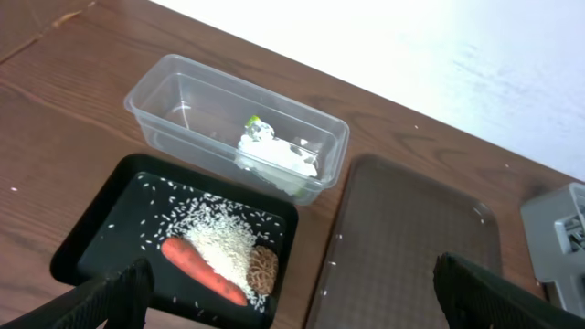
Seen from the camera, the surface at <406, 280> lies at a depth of 46.8 cm.
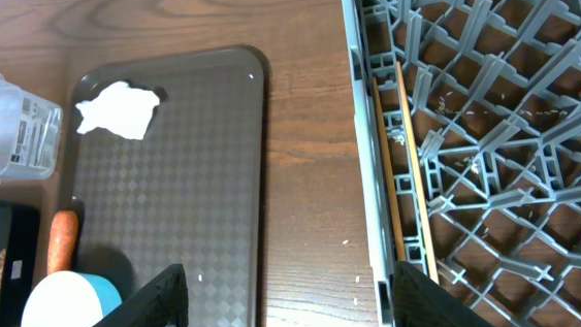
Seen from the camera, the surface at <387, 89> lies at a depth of 35.7 cm.
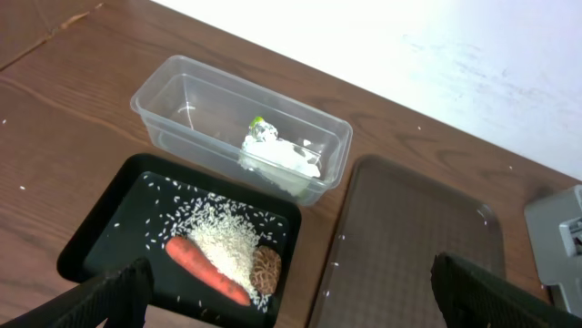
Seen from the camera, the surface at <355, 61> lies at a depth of 65.1 cm.
